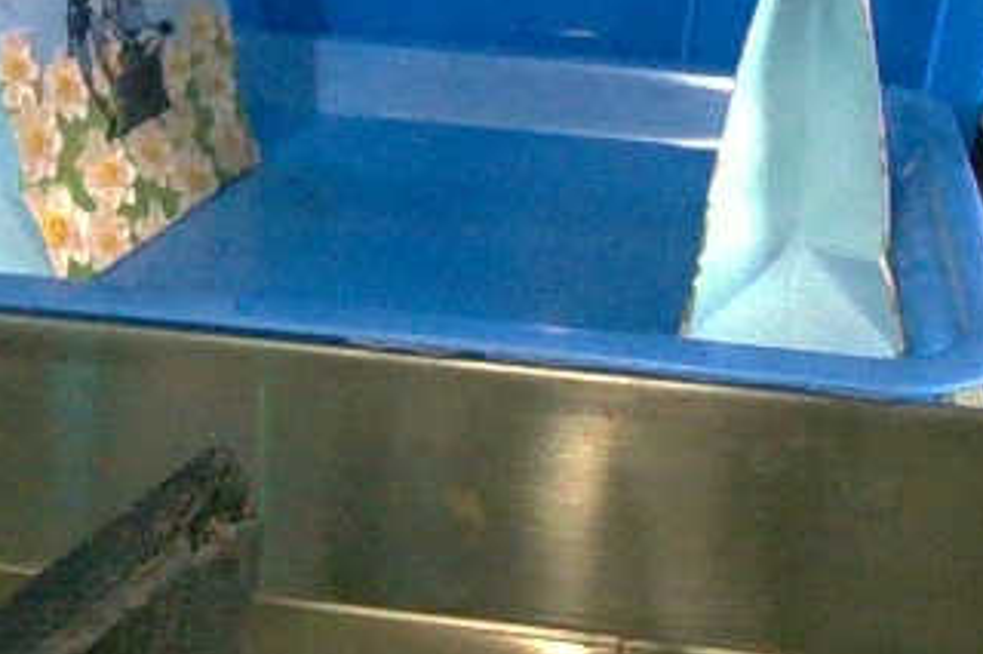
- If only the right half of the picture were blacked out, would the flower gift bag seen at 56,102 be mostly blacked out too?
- no
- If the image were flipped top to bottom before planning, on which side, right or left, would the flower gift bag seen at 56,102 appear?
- left
